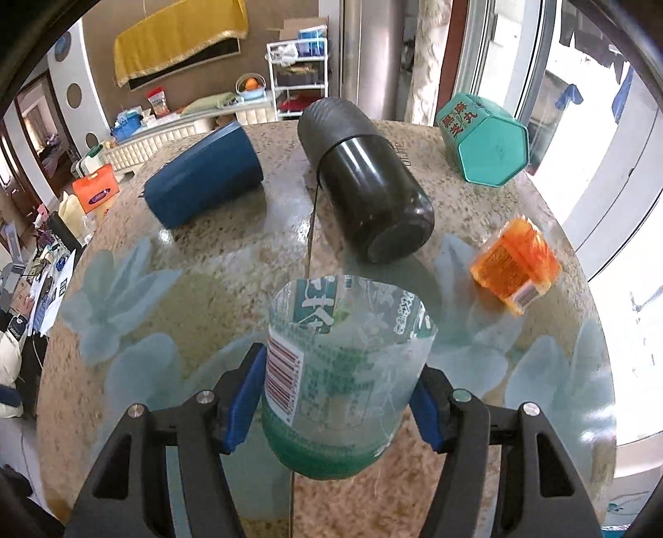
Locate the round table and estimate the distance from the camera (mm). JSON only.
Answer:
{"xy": [232, 257], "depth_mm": 203}

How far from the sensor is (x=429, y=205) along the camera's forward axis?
0.156 meters

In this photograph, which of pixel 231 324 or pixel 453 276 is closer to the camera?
pixel 231 324

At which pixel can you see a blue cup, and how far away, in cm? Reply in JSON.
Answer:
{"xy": [203, 177], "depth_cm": 19.7}

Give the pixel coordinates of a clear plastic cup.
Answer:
(343, 372)

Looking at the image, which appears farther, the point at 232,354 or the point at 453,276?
the point at 453,276

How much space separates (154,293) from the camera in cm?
18.4

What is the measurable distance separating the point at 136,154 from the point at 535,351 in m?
2.502

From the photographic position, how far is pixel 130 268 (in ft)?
0.655

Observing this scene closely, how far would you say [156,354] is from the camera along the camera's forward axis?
0.156 meters

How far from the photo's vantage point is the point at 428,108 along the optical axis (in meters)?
1.069

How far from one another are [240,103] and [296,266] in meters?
1.691

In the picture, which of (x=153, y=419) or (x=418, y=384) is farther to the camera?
(x=418, y=384)

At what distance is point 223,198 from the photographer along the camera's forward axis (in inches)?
9.00

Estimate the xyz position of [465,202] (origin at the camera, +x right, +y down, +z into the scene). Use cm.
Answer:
(14.3, -8.5, 24.3)

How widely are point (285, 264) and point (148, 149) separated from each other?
2.183m

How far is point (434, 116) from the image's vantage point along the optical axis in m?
1.117

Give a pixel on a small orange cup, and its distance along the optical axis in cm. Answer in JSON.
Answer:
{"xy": [516, 262], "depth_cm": 13.6}

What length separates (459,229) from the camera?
22.0 cm

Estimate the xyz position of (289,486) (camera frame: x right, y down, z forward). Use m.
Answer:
(-0.027, 0.123, 0.114)

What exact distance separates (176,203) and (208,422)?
0.207 metres

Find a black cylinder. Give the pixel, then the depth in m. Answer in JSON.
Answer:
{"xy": [365, 177], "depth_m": 0.161}

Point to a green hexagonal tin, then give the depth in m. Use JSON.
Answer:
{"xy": [485, 137], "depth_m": 0.207}
